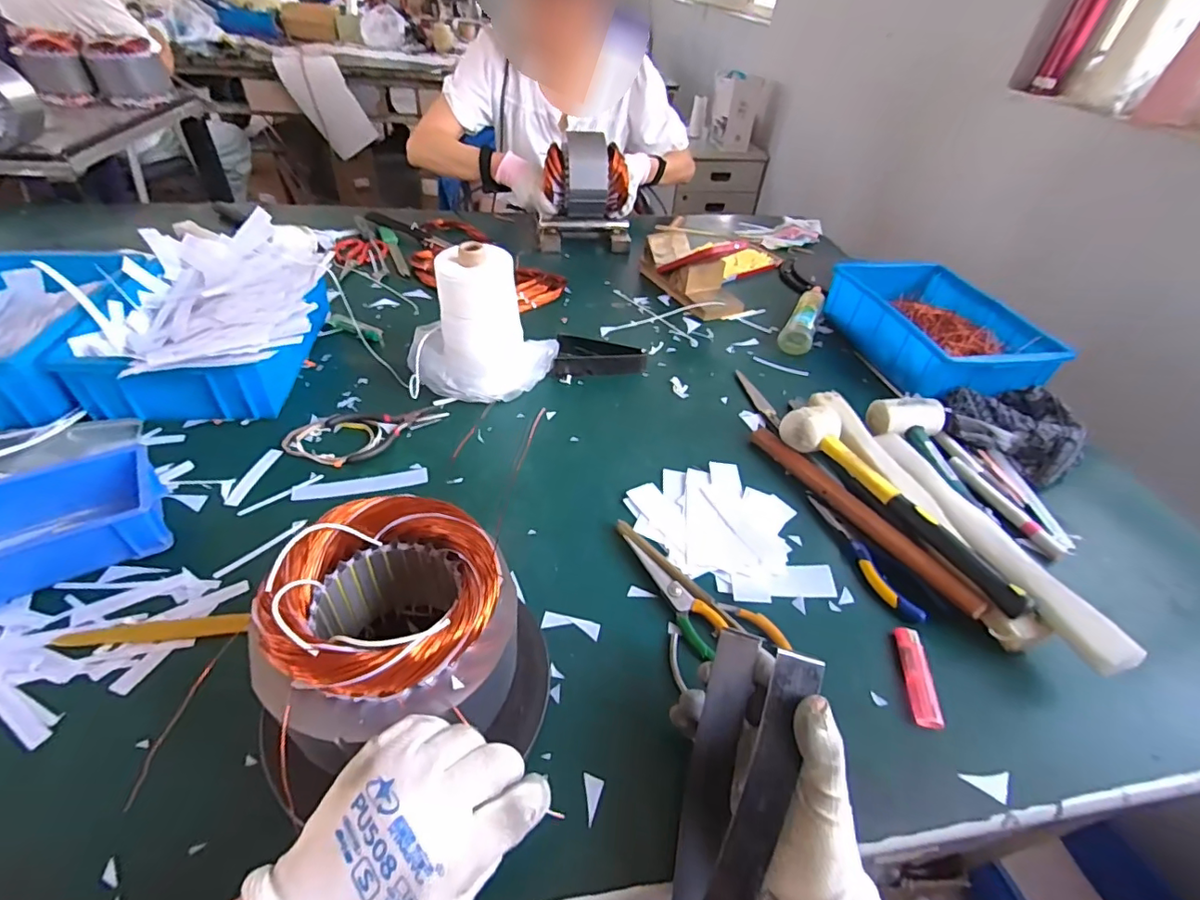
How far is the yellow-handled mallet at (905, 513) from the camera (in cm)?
54.1
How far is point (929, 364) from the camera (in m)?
0.750
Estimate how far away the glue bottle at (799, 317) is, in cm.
86.3
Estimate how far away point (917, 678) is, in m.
0.426
